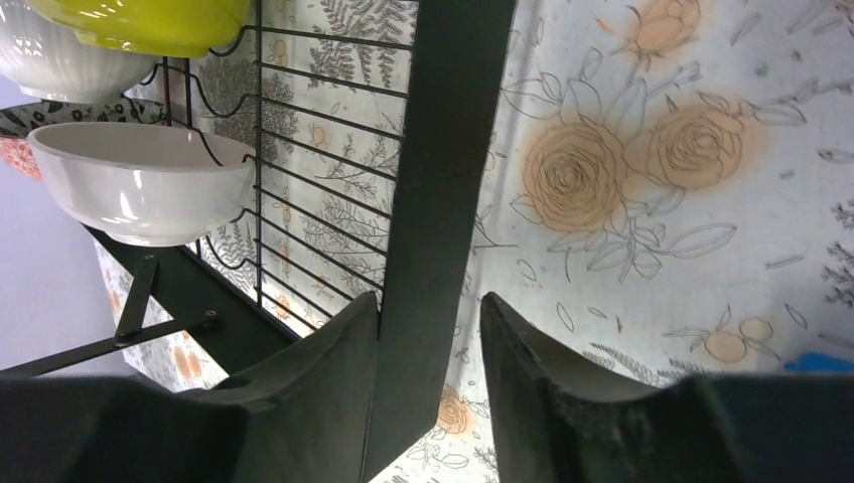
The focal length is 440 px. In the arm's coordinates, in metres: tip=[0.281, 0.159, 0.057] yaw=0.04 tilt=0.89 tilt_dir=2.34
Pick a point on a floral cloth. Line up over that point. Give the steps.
Floral cloth: pixel (663, 244)
Going straight down, the gripper lands at: (510, 263)
Gap right in the picture ≈ 0.060 m
Gap up in the picture ≈ 0.018 m
Picture right, in the arm's axes = (cos(yaw), sin(yaw)) = (cos(0.04), sin(0.04)) = (0.999, 0.040)
Picture up, in the arm's axes = (-sin(yaw), cos(yaw)) = (-0.040, 0.999)
Move = gap right × picture right + gap up × picture up = 0.060 × (0.999, 0.040) + 0.018 × (-0.040, 0.999) = (0.059, 0.020) m
Target = tip + move = (0.281, 0.159) + (0.059, 0.020) = (0.340, 0.179) m
Distance to move = √(0.059² + 0.020²) = 0.062 m
Lined up already (within 0.02 m)? 0.062 ≥ 0.02, so no
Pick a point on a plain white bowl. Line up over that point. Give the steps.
Plain white bowl: pixel (134, 178)
Going straight down, the gripper lands at: (510, 263)
Gap right in the picture ≈ -0.174 m
Gap up in the picture ≈ 0.035 m
Picture right, in the arm's axes = (cos(yaw), sin(yaw)) = (cos(0.04), sin(0.04)) = (0.999, 0.040)
Picture up, in the arm's axes = (-sin(yaw), cos(yaw)) = (-0.040, 0.999)
Move = gap right × picture right + gap up × picture up = -0.174 × (0.999, 0.040) + 0.035 × (-0.040, 0.999) = (-0.175, 0.028) m
Target = tip + move = (0.281, 0.159) + (-0.175, 0.028) = (0.106, 0.187) m
Distance to move = √((-0.175)² + 0.028²) = 0.177 m
Lined up already (within 0.02 m)? 0.177 ≥ 0.02, so no
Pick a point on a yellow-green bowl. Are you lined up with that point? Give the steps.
Yellow-green bowl: pixel (158, 27)
Going straight down, the gripper lands at: (510, 263)
Gap right in the picture ≈ -0.172 m
Gap up in the picture ≈ 0.111 m
Picture right, in the arm's axes = (cos(yaw), sin(yaw)) = (cos(0.04), sin(0.04)) = (0.999, 0.040)
Picture up, in the arm's axes = (-sin(yaw), cos(yaw)) = (-0.040, 0.999)
Move = gap right × picture right + gap up × picture up = -0.172 × (0.999, 0.040) + 0.111 × (-0.040, 0.999) = (-0.176, 0.104) m
Target = tip + move = (0.281, 0.159) + (-0.176, 0.104) = (0.105, 0.263) m
Distance to move = √((-0.176)² + 0.104²) = 0.204 m
Lined up (within 0.02 m)? 0.204 ≥ 0.02, so no
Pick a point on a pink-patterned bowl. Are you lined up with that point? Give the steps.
Pink-patterned bowl: pixel (22, 118)
Going straight down, the gripper lands at: (510, 263)
Gap right in the picture ≈ -0.367 m
Gap up in the picture ≈ 0.071 m
Picture right, in the arm's axes = (cos(yaw), sin(yaw)) = (cos(0.04), sin(0.04)) = (0.999, 0.040)
Picture up, in the arm's axes = (-sin(yaw), cos(yaw)) = (-0.040, 0.999)
Move = gap right × picture right + gap up × picture up = -0.367 × (0.999, 0.040) + 0.071 × (-0.040, 0.999) = (-0.369, 0.056) m
Target = tip + move = (0.281, 0.159) + (-0.369, 0.056) = (-0.088, 0.215) m
Distance to move = √((-0.369)² + 0.056²) = 0.373 m
Lined up (within 0.02 m)? 0.373 ≥ 0.02, so no
